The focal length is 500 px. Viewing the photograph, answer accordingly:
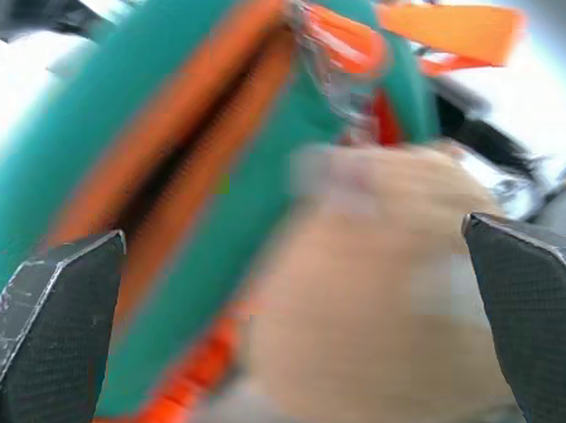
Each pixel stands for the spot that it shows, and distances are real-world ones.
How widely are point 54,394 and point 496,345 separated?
0.259 ft

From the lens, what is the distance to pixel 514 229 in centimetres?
8.5

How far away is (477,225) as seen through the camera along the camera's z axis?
98 millimetres

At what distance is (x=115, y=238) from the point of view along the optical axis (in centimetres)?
9.4

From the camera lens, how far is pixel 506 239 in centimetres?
8.7

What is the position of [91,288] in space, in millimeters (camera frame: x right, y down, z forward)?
(-32, 13, 81)

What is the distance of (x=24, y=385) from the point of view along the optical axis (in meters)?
0.058

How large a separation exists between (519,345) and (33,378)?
0.076 metres

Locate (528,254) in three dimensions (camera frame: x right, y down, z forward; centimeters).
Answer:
(3.9, 0.7, 8.1)

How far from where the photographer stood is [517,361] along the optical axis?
8.6 cm

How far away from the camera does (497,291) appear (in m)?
0.093

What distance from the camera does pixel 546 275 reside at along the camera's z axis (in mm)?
77

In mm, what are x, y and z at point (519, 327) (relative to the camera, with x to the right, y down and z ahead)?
(40, 20, 86)

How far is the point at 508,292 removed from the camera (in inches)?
3.50

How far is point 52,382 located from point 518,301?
0.074 m

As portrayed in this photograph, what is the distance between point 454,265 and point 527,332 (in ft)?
0.094
